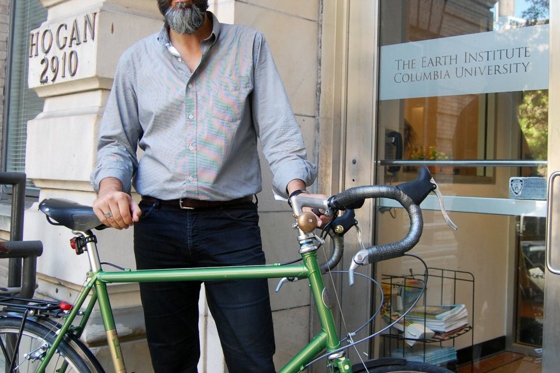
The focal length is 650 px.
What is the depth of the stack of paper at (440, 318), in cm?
313.3
